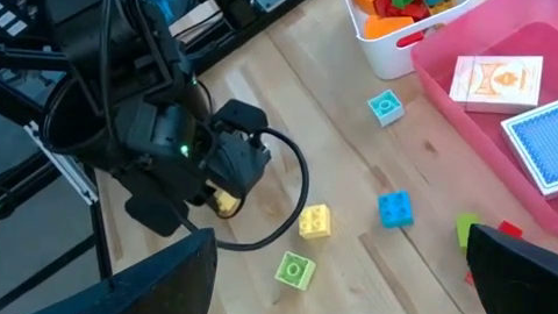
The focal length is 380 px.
Prompt: In image coordinates where x increases rightward, what sign, positive or negative, does the horizontal displacement from the blue block at <395, 209> to the small green block at <295, 271> have?
Response: negative

Prompt: If I crop a thin strip at a time from the left side, which of the small green block at <295, 271> or the blue block at <395, 209> stays in the picture longer?
Response: the blue block

